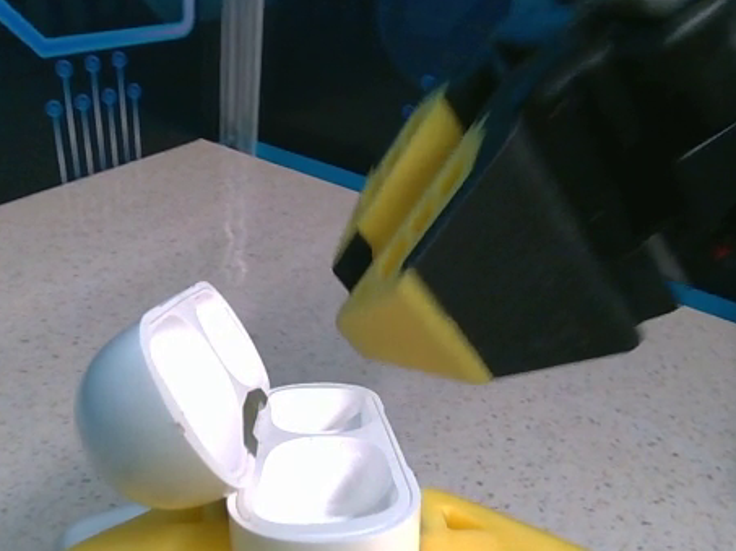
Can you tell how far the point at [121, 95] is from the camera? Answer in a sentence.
The distance from the camera to the point at [121, 95] is 72 centimetres.
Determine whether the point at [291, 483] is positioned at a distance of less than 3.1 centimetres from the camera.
No.
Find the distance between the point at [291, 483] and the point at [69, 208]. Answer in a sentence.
The Euclidean distance from the point at [291, 483] to the point at [69, 208] measures 66 centimetres.
